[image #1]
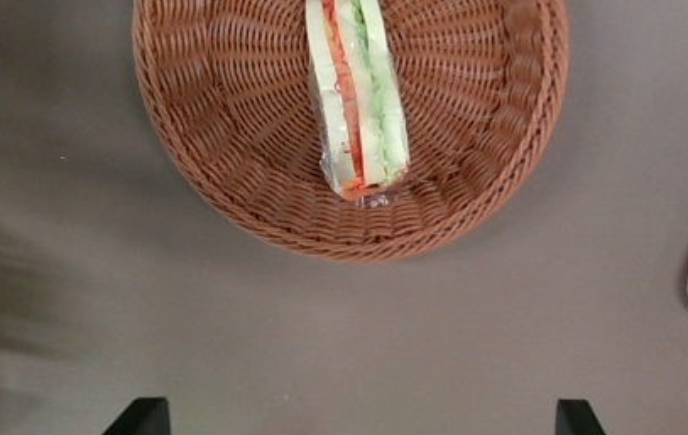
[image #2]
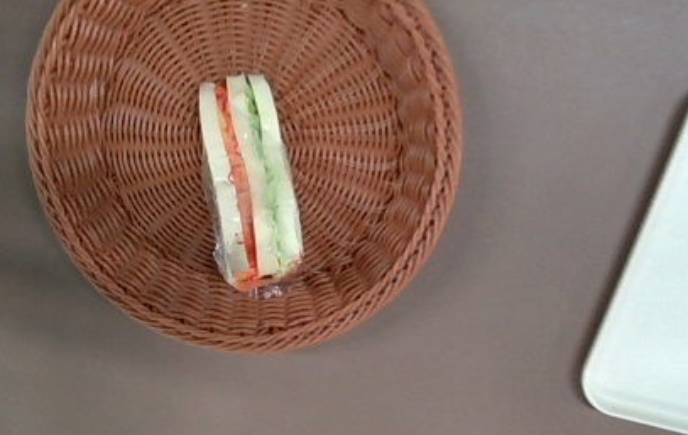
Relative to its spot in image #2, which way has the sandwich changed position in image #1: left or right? right
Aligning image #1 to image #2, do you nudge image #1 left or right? left
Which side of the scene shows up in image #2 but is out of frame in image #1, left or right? right
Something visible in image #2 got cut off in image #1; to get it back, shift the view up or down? up
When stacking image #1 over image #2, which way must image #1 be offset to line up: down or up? down
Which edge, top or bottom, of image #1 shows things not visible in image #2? bottom
